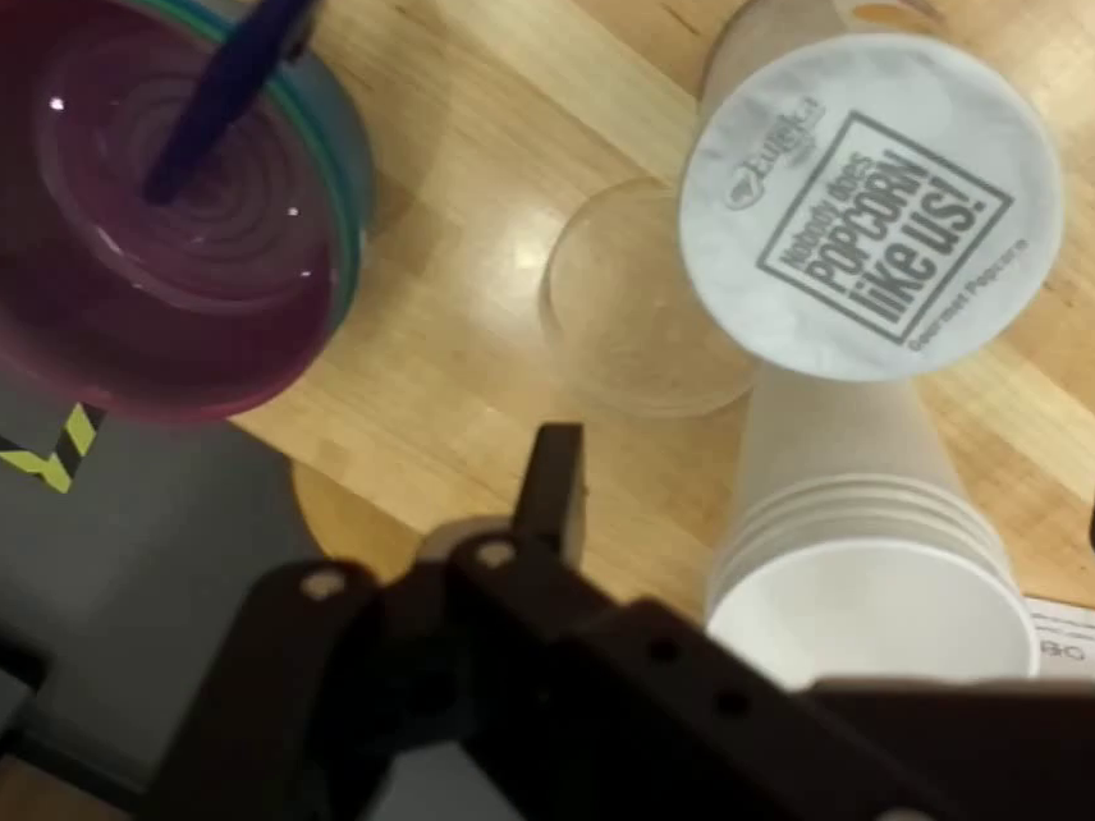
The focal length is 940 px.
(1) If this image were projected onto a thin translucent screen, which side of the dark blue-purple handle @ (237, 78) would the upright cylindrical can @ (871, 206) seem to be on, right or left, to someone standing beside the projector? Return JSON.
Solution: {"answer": "right"}
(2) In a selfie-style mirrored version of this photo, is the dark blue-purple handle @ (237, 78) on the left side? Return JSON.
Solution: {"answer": "no"}
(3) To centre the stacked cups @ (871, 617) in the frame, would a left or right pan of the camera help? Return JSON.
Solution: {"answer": "right"}
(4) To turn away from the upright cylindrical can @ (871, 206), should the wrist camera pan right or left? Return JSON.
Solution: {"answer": "left"}
